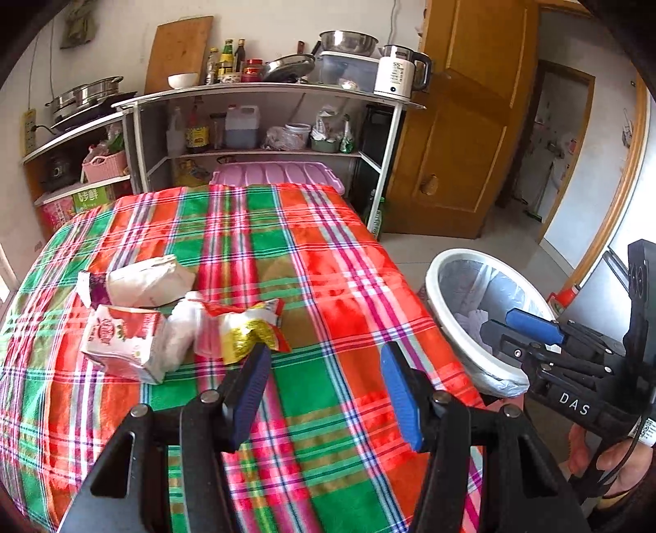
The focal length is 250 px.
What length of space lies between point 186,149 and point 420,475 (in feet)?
4.37

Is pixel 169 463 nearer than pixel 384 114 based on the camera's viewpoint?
Yes

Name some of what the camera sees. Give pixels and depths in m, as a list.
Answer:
- bench (349, 304): 0.249 m

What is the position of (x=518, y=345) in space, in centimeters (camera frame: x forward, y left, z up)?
(12.6, -12.8, -4.2)

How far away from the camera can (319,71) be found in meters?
0.84

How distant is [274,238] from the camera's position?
31.5 cm

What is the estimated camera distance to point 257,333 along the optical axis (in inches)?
7.33

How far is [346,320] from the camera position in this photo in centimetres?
23.3

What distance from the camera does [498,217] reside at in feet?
6.59

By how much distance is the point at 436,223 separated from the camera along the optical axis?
4.475ft

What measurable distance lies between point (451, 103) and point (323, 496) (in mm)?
1374

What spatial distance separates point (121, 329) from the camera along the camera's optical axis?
15.0 cm

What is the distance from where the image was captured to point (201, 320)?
0.18 meters

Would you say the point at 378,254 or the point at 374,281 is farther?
the point at 378,254

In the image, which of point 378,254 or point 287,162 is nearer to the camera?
point 378,254

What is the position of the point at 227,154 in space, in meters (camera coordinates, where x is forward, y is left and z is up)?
(1.013, 0.455, 0.598)

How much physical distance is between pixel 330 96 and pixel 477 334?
3.603ft

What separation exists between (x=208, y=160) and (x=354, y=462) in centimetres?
131.8
